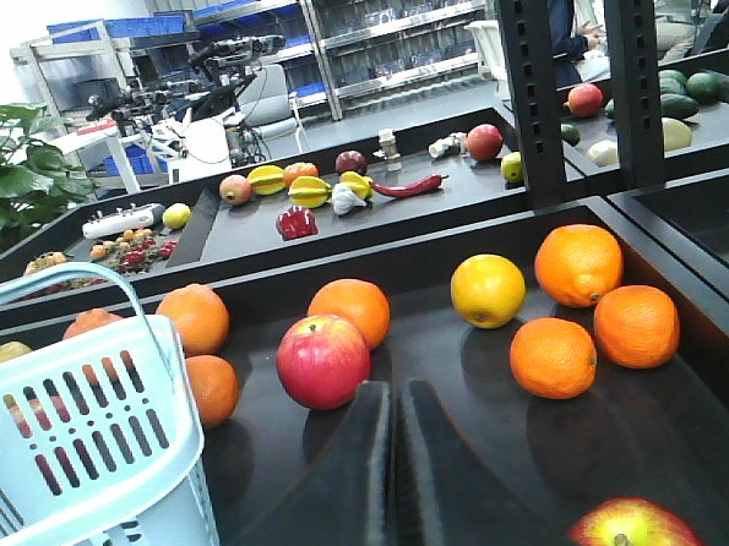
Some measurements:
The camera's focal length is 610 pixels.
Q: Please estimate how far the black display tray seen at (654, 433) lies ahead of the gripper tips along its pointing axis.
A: About 12.0 inches along the axis.
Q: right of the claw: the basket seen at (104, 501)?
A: no
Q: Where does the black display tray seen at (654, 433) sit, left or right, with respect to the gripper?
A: For the black display tray seen at (654, 433), it's right.
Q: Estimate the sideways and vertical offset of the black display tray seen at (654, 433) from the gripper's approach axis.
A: The sideways and vertical offset from the gripper's axis to the black display tray seen at (654, 433) is 8.4 inches to the right and 8.8 inches down.
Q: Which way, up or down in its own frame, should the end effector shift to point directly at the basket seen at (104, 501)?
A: In the tool frame, the vertical direction toward the basket seen at (104, 501) is down.
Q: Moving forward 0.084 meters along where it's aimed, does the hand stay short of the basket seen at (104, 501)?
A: yes
